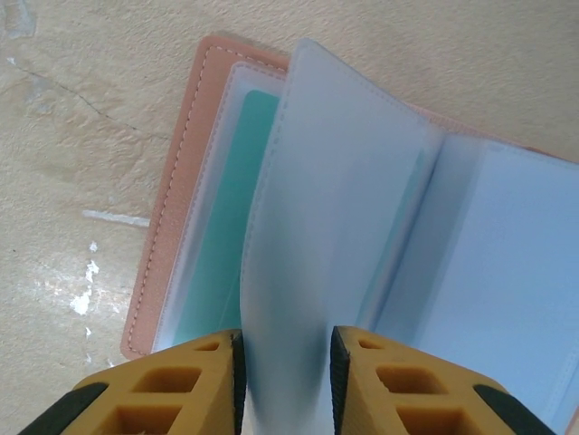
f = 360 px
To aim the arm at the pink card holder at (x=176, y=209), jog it 3.6 centimeters left and 2.4 centimeters up.
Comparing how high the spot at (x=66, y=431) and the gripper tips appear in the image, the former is lower.
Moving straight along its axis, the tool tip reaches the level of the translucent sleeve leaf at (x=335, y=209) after 1.6 centimeters.
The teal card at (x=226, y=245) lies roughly 3.6 centimeters from the fingertips.
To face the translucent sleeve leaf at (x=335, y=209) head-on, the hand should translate 1.2 centimeters right and 3.2 centimeters up.
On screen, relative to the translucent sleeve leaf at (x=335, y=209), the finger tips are lower.
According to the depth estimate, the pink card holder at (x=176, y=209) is 11.2 centimeters from the camera.
